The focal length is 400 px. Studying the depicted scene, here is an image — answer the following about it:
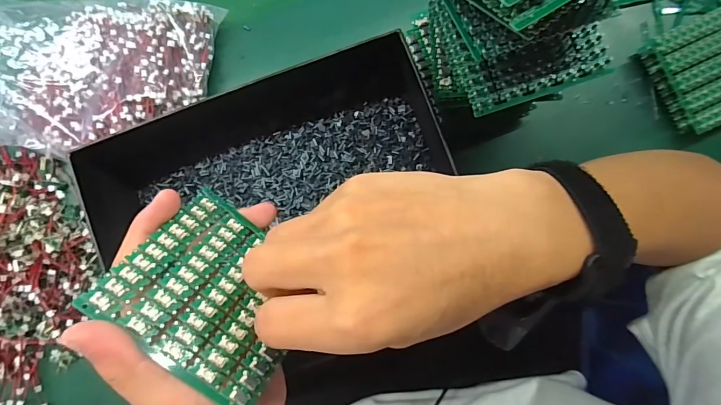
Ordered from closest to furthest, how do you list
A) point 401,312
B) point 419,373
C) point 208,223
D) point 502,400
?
1. point 401,312
2. point 208,223
3. point 502,400
4. point 419,373

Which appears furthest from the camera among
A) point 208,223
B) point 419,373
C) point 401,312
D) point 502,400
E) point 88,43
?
point 419,373

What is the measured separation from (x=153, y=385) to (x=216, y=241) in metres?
0.070

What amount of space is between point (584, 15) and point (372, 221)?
16.8cm

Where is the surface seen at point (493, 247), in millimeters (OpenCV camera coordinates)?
(52, 18, 153)

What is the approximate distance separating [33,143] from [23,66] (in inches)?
2.45

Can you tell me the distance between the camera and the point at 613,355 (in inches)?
24.43

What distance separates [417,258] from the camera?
14.2cm

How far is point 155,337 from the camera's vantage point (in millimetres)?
178

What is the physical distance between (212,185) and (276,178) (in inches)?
2.05

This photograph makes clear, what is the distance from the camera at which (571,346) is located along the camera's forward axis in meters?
0.711

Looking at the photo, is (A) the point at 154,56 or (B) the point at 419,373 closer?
(A) the point at 154,56

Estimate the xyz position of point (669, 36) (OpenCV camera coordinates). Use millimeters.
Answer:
(256, -137, 314)

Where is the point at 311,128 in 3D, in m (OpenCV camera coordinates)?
(-0.037, -0.057, 0.305)

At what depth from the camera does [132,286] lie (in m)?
0.182

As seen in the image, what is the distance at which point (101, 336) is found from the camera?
0.534 feet

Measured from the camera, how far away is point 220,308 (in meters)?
0.197

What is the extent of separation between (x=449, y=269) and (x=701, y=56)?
1.095 ft

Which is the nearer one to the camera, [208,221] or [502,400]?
[208,221]

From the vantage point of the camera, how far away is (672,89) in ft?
1.053

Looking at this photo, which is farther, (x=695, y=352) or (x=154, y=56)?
(x=154, y=56)

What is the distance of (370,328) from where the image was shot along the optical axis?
13.4 cm

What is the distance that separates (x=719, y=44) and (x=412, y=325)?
1.222 ft
